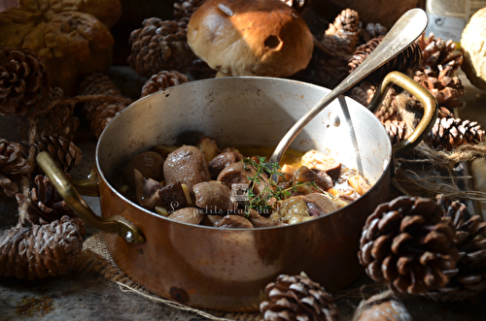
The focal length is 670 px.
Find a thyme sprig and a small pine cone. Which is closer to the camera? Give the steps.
Thyme sprig: pixel (268, 185), depth ≈ 46.7 cm
Small pine cone: pixel (408, 245), depth ≈ 36.6 cm
Depths: 36.6 < 46.7
Closer to the camera: small pine cone
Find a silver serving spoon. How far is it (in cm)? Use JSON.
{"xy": [369, 65], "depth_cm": 49.7}
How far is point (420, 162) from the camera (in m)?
0.551
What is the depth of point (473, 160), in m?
0.544
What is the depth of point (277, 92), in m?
0.541
